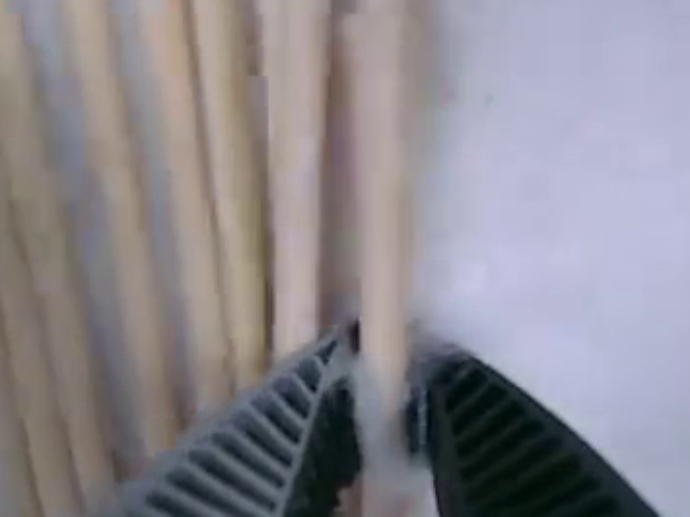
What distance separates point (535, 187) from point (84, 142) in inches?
3.00

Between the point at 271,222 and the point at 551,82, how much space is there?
0.192 ft

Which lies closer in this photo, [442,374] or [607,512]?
[607,512]

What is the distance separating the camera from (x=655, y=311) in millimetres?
123

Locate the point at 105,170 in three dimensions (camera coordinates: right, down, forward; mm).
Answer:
(-39, -15, 148)

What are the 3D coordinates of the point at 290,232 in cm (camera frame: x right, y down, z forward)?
(-0.9, -0.4, 14.8)

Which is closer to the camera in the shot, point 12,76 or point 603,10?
point 603,10

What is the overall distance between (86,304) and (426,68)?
0.262 ft

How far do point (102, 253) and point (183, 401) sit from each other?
0.105ft

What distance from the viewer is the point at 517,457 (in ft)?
0.421

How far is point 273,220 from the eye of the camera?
150 millimetres

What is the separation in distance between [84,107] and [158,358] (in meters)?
0.047

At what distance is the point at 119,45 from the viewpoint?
14.3cm

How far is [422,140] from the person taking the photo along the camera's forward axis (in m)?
0.123

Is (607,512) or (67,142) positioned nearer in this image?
(607,512)

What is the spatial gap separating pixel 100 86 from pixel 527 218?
7.1 centimetres

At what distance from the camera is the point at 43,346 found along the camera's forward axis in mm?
165

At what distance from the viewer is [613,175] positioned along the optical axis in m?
0.116

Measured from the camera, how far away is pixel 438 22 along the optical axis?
0.369 ft

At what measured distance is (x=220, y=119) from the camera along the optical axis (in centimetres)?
14.2

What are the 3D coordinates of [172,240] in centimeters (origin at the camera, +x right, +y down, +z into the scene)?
(-3.0, -0.3, 15.6)
